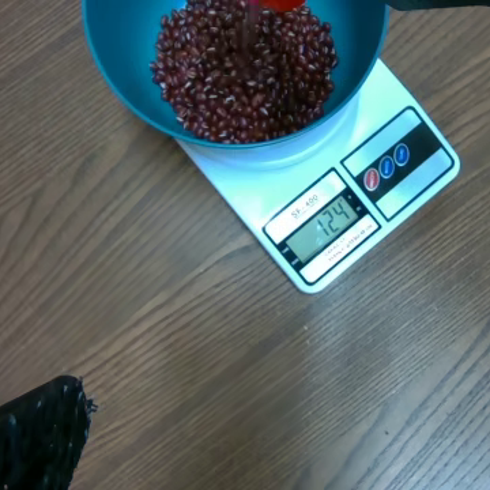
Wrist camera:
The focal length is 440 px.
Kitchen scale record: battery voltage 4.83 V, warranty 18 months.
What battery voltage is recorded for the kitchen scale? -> The recorded battery voltage for the kitchen scale is 4.83 V.
If I wanted my jaws lined up with the scale near (419, 110), how far would I slide sideways? In millimetres, please. -> right by 84
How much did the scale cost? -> I can't tell the scale's price from the photo.
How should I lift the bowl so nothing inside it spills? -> Grip it firmly by the rim, keep it level and raise it slowly.
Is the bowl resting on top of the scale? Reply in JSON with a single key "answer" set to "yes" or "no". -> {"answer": "yes"}
